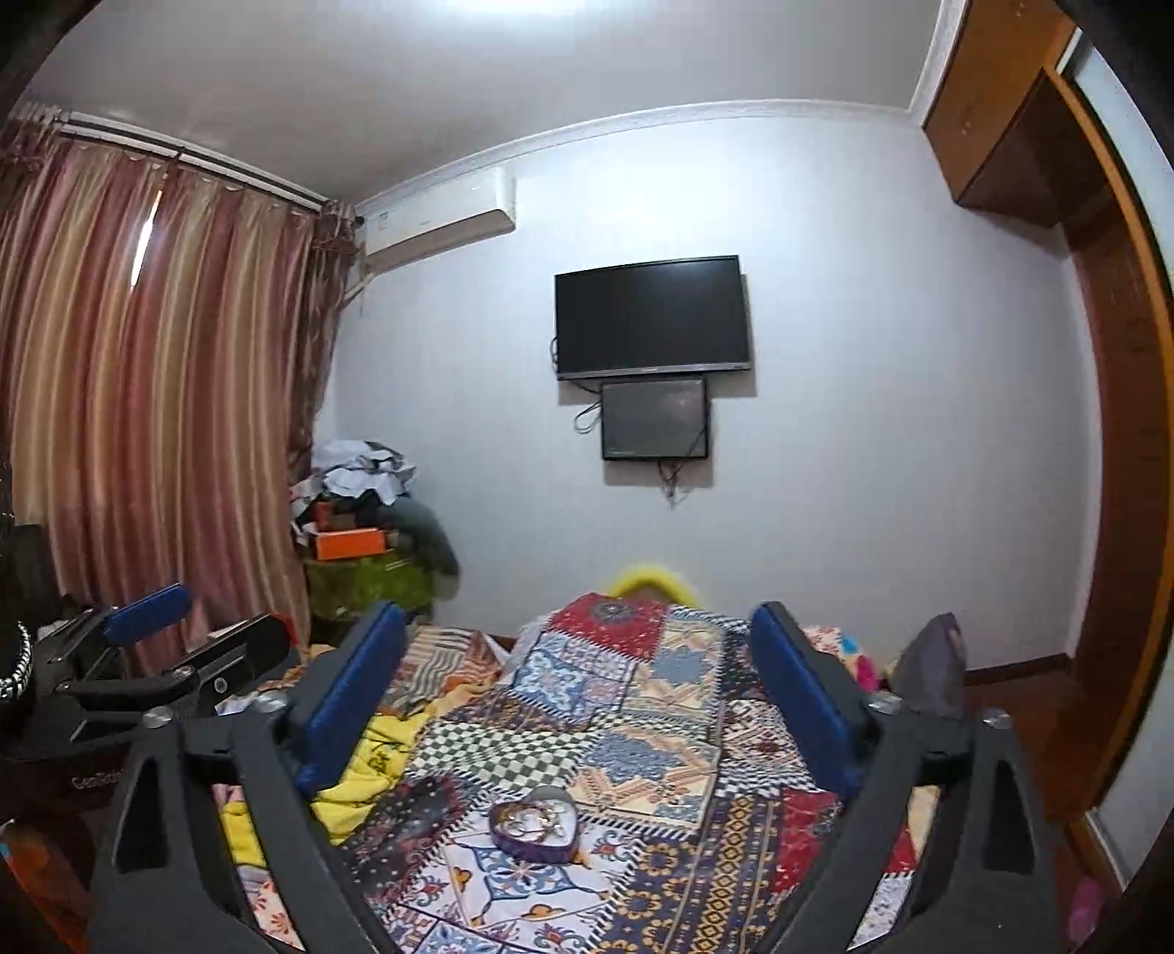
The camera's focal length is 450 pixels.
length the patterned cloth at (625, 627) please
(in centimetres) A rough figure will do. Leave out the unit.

22

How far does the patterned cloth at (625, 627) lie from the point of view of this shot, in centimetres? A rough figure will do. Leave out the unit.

97

